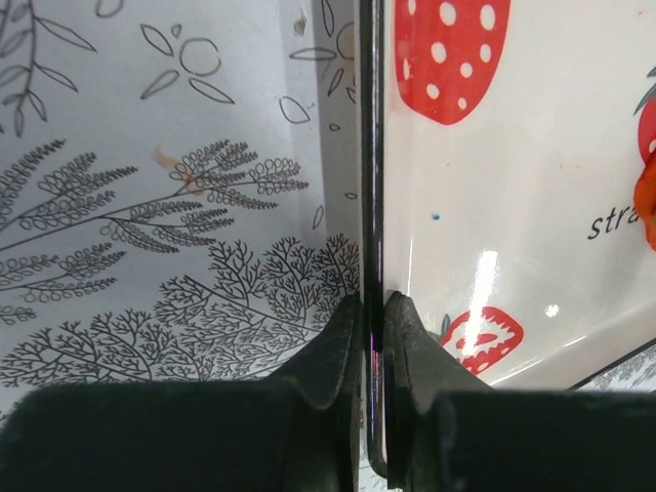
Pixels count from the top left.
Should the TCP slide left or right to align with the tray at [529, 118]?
I'd say right.
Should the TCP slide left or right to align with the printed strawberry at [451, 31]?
I'd say right.
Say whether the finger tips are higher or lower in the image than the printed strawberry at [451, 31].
In the image, the finger tips appear lower than the printed strawberry at [451, 31].
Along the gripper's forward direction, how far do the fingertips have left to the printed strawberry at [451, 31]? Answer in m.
0.038 meters ahead.
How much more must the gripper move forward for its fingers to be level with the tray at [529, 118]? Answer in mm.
47 millimeters.
